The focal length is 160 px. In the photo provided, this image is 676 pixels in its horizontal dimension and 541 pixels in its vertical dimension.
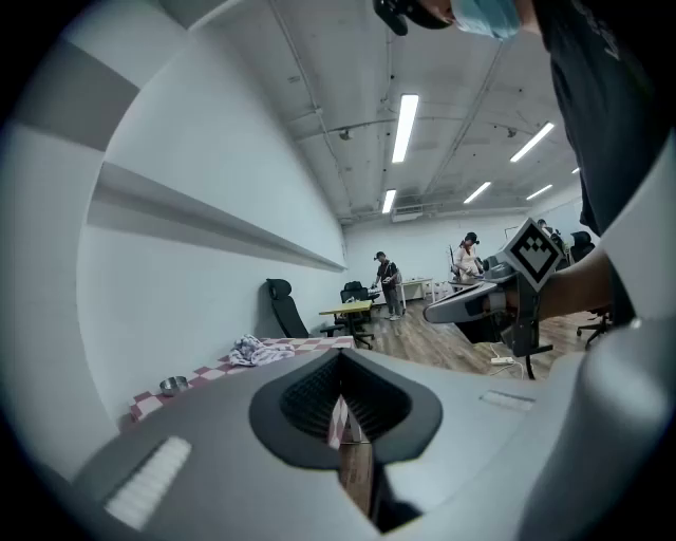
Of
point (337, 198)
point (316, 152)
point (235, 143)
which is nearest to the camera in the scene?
point (235, 143)

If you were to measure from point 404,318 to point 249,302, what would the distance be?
339.2 cm

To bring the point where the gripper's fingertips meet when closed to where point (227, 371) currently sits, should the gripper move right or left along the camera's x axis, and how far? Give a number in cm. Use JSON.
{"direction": "left", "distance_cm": 43.4}

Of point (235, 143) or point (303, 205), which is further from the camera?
point (303, 205)

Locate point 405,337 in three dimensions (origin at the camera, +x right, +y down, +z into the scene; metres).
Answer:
(1.140, 1.102, 2.397)

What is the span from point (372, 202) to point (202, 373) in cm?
495.5

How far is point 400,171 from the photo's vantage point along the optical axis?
3215 millimetres

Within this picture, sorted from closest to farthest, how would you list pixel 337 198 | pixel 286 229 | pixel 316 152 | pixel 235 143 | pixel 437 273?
pixel 235 143 → pixel 286 229 → pixel 316 152 → pixel 337 198 → pixel 437 273

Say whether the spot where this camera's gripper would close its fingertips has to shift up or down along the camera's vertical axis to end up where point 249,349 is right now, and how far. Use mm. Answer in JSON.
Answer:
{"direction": "down", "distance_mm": 297}

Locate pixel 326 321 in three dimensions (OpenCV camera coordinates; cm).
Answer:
(-15.0, 84.8, 257.9)

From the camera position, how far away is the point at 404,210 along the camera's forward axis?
4.70 meters

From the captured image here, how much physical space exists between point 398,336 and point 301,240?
2181mm

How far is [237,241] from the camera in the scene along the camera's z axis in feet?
3.14

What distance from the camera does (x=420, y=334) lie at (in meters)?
2.35

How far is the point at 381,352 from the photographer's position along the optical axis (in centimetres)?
203.5

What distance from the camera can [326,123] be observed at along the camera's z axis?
1.63 m

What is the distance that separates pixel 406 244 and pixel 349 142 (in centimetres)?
379.6

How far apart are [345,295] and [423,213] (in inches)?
158.62

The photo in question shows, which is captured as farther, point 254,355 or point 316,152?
point 316,152

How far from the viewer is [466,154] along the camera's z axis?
2520 mm

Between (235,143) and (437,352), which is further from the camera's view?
(437,352)

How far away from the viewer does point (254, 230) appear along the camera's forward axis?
1014 mm

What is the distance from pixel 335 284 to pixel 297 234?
2.23 m

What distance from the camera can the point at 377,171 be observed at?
311.4cm

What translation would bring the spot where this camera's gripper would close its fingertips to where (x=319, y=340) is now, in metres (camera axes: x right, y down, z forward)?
(-0.096, 0.324, 0.706)

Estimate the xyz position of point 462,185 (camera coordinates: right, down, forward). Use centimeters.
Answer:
(385.3, -261.8, 377.2)

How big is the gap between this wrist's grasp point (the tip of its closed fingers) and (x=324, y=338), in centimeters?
80.7
